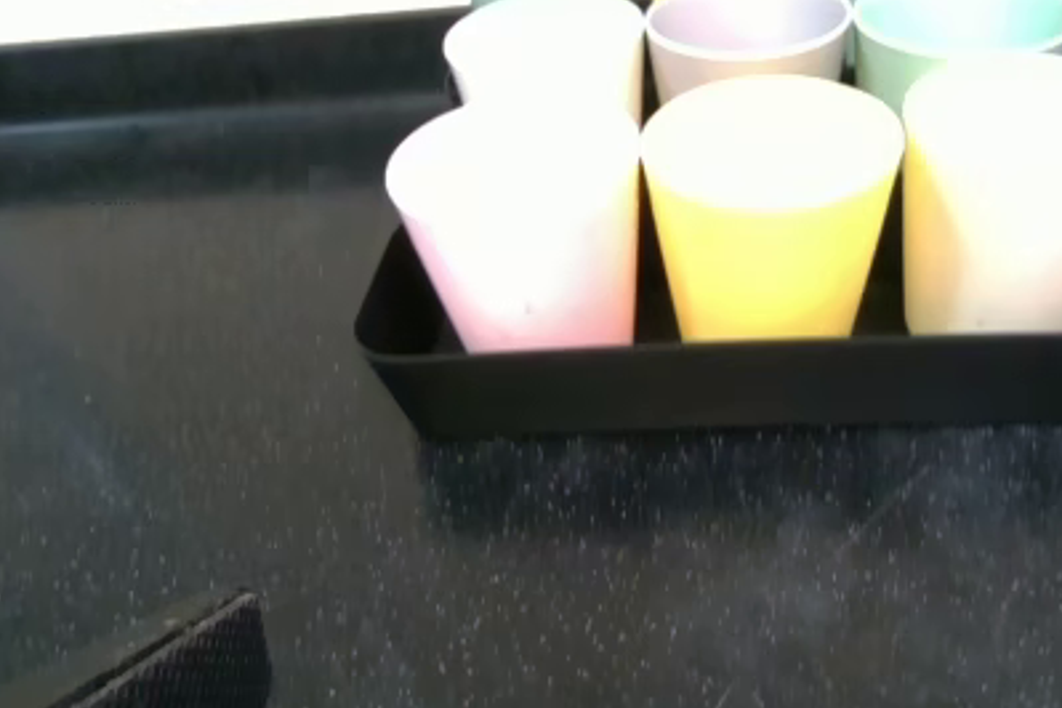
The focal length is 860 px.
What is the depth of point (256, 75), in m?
0.483
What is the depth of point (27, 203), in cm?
44.4
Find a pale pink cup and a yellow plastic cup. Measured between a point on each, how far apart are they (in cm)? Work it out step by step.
Pale pink cup: at (509, 179), depth ≈ 27.8 cm
Yellow plastic cup: at (770, 147), depth ≈ 27.7 cm
Offset across the image ≈ 8.5 cm
Depth offset = 27.8 − 27.7 = 0.1 cm
Straight-line distance = √(offset across the image² + depth offset²) = √(8.5² + 0.1²) = 8.5 cm
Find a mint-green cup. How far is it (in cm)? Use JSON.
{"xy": [943, 14], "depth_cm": 33.9}
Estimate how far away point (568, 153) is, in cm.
27.8
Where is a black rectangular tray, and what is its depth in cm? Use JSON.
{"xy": [882, 376], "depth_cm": 26.2}
